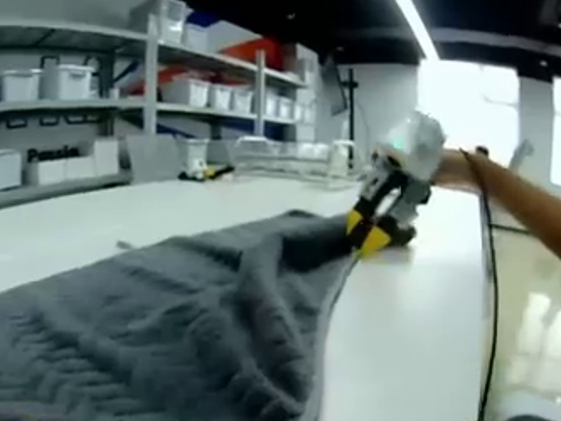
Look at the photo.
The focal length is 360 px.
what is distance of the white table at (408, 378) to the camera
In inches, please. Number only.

8

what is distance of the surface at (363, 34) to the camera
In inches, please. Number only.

211

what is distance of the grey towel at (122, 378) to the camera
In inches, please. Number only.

7

